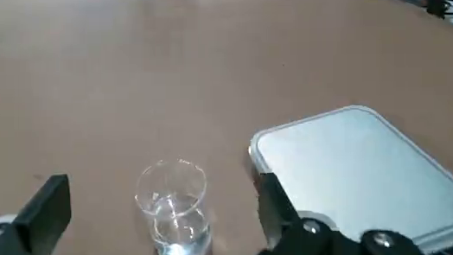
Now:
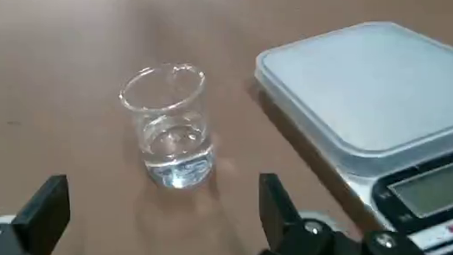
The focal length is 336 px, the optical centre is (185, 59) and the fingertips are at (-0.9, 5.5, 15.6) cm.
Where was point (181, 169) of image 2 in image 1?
[184, 249]
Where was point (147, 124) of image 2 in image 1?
[155, 206]
